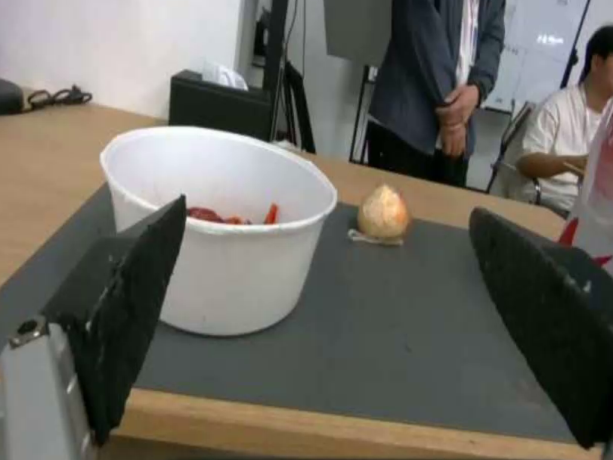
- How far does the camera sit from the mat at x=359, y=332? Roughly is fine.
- ~378 millimeters
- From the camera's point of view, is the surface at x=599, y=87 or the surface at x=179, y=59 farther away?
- The surface at x=599, y=87
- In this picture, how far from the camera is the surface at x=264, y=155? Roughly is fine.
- ~471 millimeters
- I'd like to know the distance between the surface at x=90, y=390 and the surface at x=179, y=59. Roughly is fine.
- ~834 millimeters
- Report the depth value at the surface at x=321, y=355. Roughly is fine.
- ~340 millimeters
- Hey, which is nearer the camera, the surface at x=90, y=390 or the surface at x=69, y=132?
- The surface at x=90, y=390
